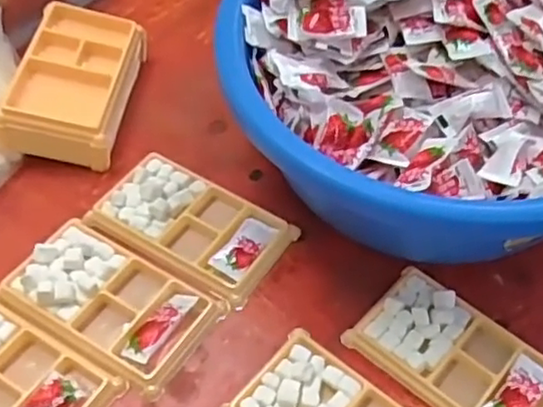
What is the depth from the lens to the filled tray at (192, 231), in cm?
48.6
